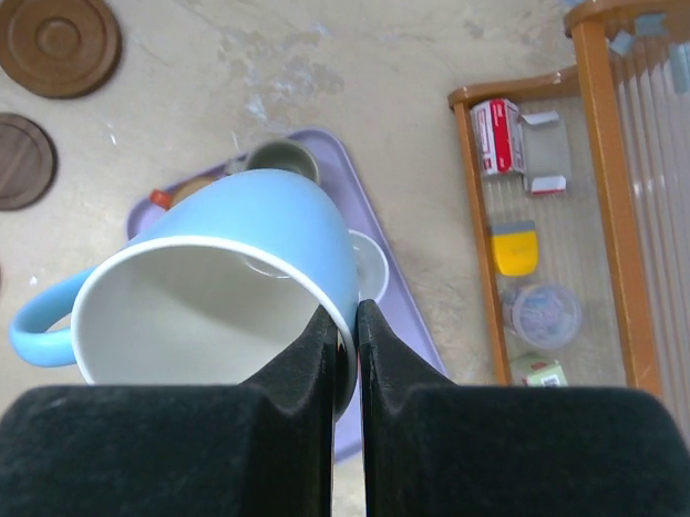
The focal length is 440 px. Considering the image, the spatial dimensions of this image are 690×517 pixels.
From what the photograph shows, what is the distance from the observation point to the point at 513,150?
408 millimetres

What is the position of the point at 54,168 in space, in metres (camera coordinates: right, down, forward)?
(-0.273, -0.084, 0.409)

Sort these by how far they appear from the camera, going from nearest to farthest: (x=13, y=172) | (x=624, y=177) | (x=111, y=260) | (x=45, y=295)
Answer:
(x=111, y=260) < (x=45, y=295) < (x=624, y=177) < (x=13, y=172)

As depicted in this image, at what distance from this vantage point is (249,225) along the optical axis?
0.121 m

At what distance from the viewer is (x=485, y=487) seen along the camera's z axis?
1.17 inches

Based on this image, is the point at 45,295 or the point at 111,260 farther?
the point at 45,295

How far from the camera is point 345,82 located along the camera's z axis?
43.5 centimetres

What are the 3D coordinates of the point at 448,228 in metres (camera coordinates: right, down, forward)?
(0.105, -0.030, 0.441)

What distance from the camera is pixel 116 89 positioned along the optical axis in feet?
1.367

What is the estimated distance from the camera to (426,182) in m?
0.440

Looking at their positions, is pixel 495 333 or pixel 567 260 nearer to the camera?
pixel 495 333

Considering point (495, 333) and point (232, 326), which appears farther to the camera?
point (495, 333)

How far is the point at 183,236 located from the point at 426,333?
0.346 metres

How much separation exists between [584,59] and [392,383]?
30.2 centimetres

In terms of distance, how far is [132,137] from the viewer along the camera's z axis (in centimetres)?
41.7

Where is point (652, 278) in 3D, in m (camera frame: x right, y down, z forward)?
(0.258, 0.017, 0.356)

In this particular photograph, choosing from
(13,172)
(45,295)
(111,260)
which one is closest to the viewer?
(111,260)

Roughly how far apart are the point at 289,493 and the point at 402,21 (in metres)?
0.480

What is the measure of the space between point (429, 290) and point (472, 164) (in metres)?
0.130

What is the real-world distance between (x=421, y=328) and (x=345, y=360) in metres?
0.319

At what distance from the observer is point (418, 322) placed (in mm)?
432

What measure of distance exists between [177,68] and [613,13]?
36.8 cm

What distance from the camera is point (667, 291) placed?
0.361 m
